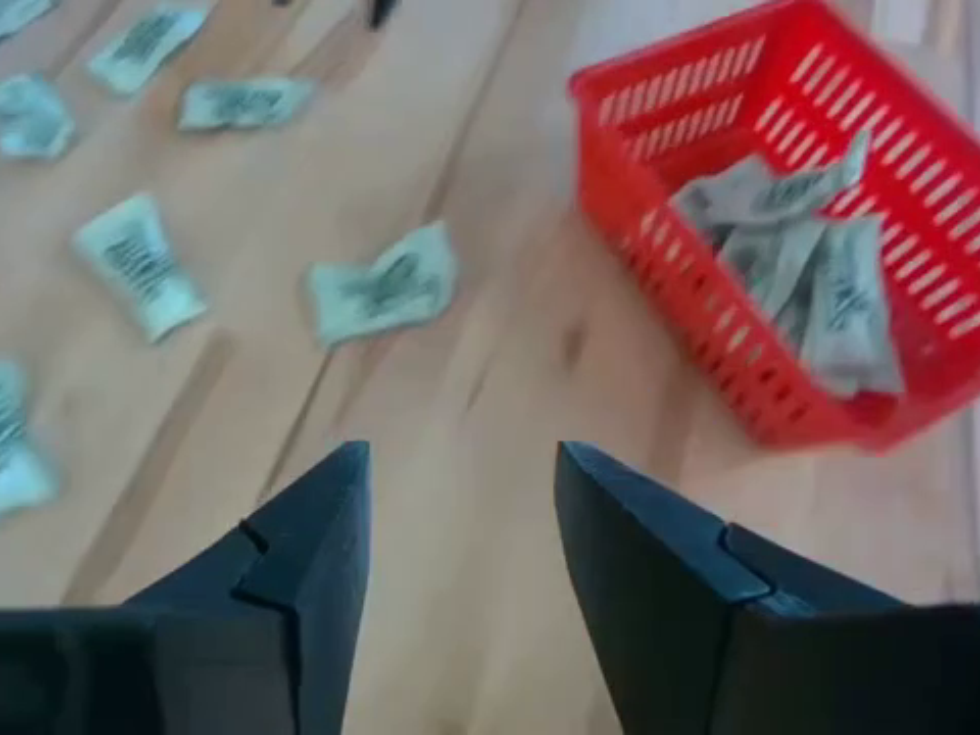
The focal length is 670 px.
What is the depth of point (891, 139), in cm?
23.8
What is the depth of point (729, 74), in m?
0.258
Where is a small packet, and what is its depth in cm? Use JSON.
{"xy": [121, 243], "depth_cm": 25.2}
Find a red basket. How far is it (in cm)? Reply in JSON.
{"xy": [766, 84], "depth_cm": 26.9}
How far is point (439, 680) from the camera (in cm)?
19.8
